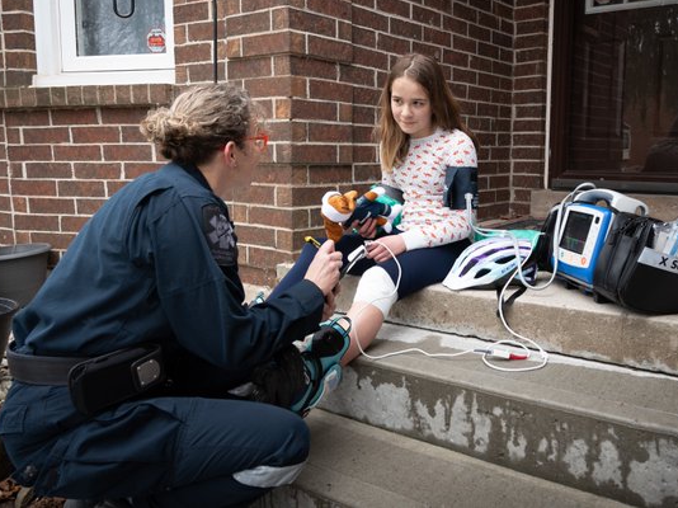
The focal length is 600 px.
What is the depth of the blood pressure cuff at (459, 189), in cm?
261.9
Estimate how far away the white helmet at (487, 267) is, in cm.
256.2
